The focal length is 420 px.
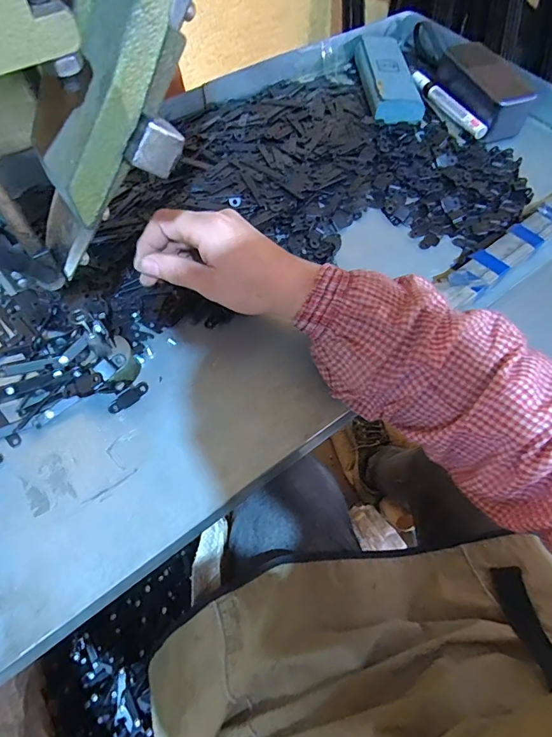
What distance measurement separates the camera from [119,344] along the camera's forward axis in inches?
13.51

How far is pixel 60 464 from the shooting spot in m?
0.31

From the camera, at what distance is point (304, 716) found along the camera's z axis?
36.8 cm

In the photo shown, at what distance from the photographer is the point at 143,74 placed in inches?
6.60

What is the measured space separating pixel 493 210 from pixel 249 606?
1.563ft

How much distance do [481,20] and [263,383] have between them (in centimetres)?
147.5

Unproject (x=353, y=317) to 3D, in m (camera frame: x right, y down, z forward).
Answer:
(0.054, -0.035, 0.290)

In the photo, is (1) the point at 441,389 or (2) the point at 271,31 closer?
(1) the point at 441,389

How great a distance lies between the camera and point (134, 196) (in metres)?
0.43

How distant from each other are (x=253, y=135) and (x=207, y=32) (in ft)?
3.23

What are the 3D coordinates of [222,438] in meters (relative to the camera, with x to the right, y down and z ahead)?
(-0.042, 0.054, 0.324)

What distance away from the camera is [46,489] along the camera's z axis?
0.30m

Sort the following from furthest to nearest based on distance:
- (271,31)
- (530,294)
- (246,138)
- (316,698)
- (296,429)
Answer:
(530,294) > (271,31) > (246,138) > (316,698) > (296,429)

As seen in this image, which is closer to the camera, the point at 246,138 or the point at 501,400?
the point at 501,400

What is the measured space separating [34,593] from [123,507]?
7.2 cm

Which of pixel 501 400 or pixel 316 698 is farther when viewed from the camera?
pixel 316 698

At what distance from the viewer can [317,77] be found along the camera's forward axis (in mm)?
561

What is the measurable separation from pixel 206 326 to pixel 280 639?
29.7 cm

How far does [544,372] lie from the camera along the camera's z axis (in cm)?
28.8

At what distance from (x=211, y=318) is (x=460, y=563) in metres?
0.42

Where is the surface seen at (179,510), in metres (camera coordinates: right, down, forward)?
(-0.068, 0.100, 0.293)

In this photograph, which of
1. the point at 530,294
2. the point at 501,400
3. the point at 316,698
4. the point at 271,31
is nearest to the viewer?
the point at 501,400

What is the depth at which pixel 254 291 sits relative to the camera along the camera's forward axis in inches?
11.67
